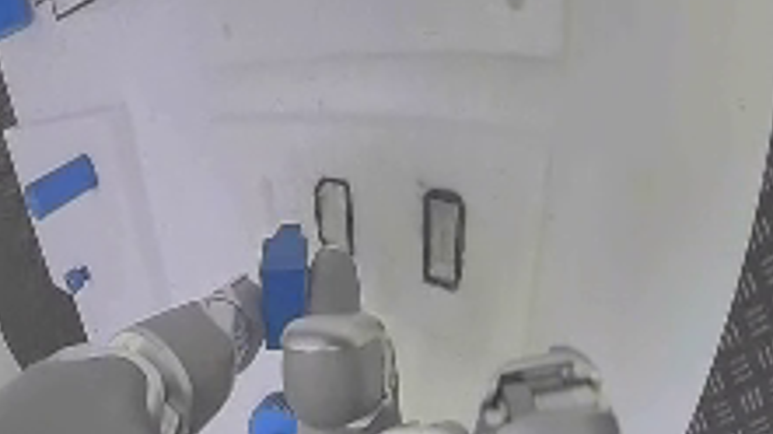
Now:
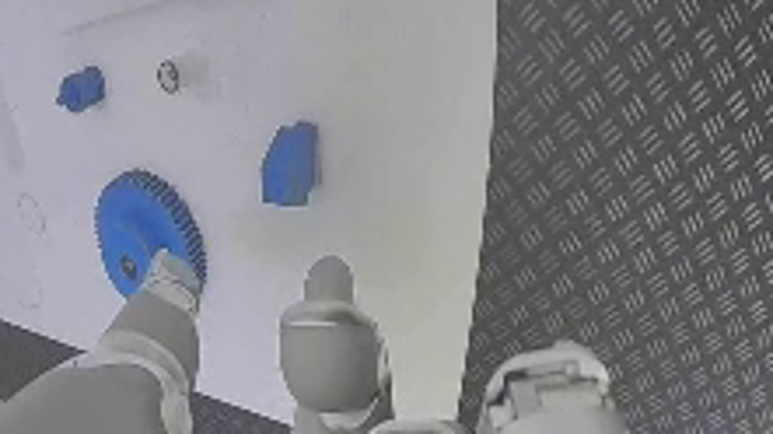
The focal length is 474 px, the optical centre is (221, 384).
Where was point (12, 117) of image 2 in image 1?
[171, 291]
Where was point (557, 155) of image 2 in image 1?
out of view
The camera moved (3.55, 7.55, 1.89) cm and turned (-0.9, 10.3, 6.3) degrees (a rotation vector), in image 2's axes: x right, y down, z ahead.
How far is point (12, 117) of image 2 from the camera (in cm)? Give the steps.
In image 1: (171, 291)
Lens distortion: too large to triangulate
Depth ≈ 22.4 cm
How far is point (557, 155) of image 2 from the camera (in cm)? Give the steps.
In image 1: out of view, so can't triangulate
Depth ≈ 11.0 cm
